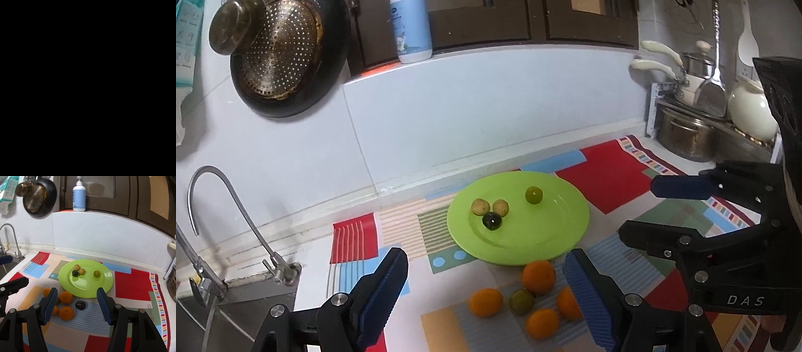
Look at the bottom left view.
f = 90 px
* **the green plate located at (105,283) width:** 21.8 cm
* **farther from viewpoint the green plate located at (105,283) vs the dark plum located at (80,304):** The green plate
